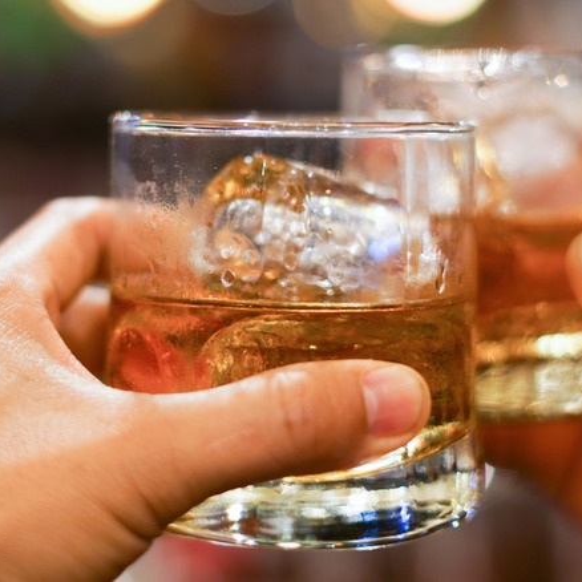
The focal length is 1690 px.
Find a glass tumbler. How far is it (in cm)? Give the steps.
Position in the image: (302, 295)
Opposite edges: (214, 120), (421, 534)
Size in pixels = √((421 - 214)² + (534 - 120)²) = 463 px
Real size ≈ 10.4 cm
Distance from the camera = focal length · real size / size in pixels = 1690 · 10.4 / 463 = 38.0 cm
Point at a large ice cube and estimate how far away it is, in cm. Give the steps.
Position in the image: (307, 235)
Opposite edges: (203, 219), (440, 257)
Size in pixels = √((440 - 203)² + (257 - 219)²) = 240 px
Real size ≈ 5.4 cm
Distance from the camera = focal length · real size / size in pixels = 1690 · 5.4 / 240 = 38.0 cm
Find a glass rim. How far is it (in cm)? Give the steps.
Position in the image: (281, 124)
Opposite edges: (110, 121), (475, 129)
Size in pixels = √((475 - 110)² + (129 - 121)²) = 365 px
Real size ≈ 8.1 cm
Distance from the camera = focal length · real size / size in pixels = 1690 · 8.1 / 365 = 37.5 cm
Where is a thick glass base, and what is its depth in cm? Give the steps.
Position in the image: (347, 504)
Opposite edges: (169, 530), (483, 483)
Size in pixels = √((483 - 169)² + (530 - 483)²) = 317 px
Real size ≈ 7.0 cm
Distance from the camera = focal length · real size / size in pixels = 1690 · 7.0 / 317 = 37.3 cm
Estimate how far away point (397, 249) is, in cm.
37.9
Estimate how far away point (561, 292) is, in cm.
48.8
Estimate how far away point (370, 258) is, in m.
0.378
